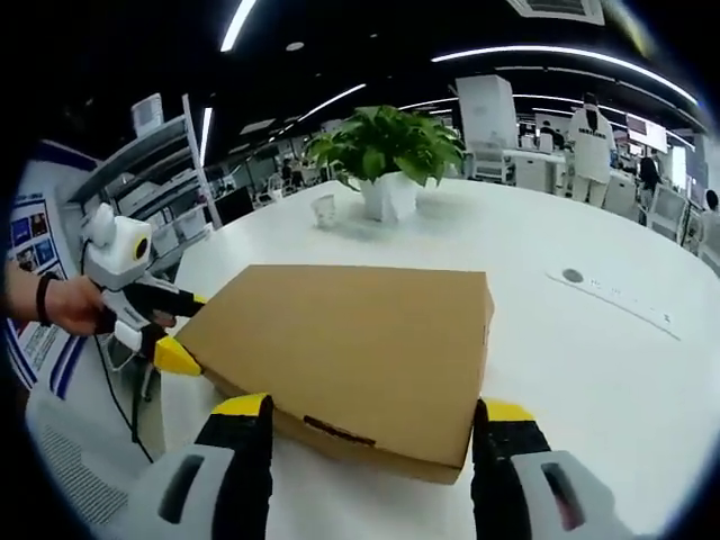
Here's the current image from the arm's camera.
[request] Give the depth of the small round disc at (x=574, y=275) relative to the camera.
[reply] 29 cm
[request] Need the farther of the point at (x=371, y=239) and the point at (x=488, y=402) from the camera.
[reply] the point at (x=371, y=239)
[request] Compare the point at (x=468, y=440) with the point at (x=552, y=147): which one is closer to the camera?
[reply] the point at (x=468, y=440)
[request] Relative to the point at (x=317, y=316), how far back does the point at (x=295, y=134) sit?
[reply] 474 cm
